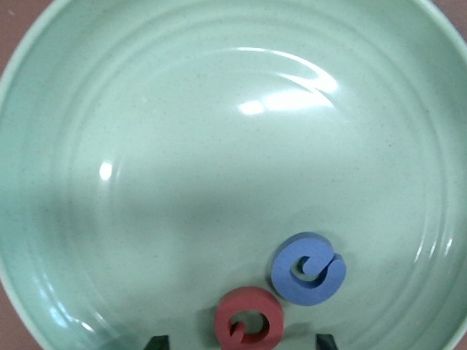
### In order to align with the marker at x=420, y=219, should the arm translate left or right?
not found

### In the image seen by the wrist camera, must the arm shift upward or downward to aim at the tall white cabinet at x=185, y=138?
not found

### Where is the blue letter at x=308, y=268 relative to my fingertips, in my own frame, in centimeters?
2.9 right, then 4.0 up, then 0.7 back

